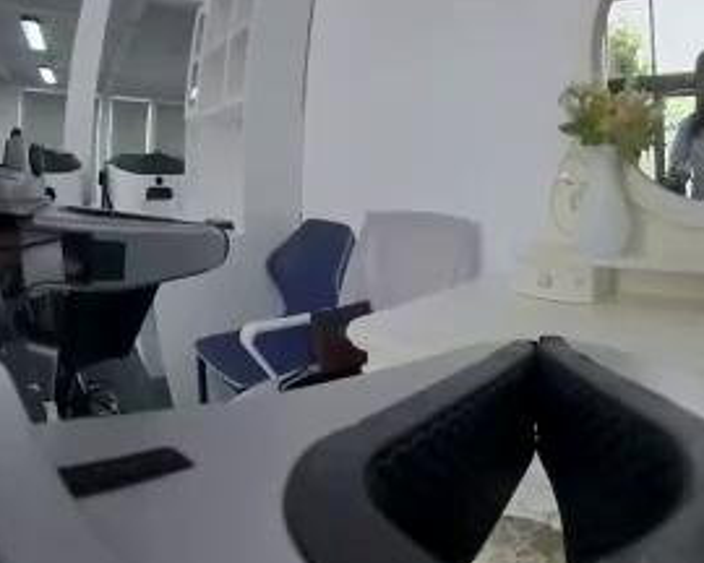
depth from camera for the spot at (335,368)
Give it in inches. 46.3 in.
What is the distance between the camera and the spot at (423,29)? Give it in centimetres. 97.9 cm.
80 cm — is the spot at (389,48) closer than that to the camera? No.
